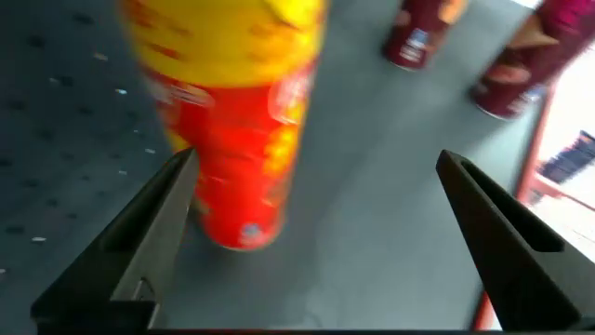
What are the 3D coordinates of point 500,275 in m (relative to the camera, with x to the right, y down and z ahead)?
(0.058, 0.029, 0.087)

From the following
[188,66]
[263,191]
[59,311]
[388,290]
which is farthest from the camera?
[388,290]

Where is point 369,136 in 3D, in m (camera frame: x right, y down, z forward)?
(0.076, -0.040, 0.322)

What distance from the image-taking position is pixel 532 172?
0.316m

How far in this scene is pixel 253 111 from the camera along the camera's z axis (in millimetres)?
105

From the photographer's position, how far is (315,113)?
0.334m

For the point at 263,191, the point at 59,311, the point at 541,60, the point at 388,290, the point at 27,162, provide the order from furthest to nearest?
the point at 541,60, the point at 388,290, the point at 27,162, the point at 263,191, the point at 59,311

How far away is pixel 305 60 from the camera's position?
0.101 metres

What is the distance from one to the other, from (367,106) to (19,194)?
0.314 meters

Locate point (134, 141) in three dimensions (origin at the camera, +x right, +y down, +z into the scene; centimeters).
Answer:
(-13.5, -2.7, 25.3)

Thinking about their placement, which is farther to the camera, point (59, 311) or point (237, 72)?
point (237, 72)

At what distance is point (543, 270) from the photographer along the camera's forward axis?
7.3 centimetres

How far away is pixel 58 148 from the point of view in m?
0.207

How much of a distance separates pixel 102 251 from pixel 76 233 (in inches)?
8.48

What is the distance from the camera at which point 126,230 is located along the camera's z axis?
8.4 cm

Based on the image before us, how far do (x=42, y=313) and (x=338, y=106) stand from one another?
1.034 feet

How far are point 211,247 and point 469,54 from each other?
0.413 meters

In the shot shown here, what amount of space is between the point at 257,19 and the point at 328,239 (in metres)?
0.208

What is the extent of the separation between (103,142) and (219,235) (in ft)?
0.378

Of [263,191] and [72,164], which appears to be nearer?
[263,191]

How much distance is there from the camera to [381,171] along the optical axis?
299 millimetres

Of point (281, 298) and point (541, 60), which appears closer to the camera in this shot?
point (281, 298)

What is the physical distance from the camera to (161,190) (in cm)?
10.0
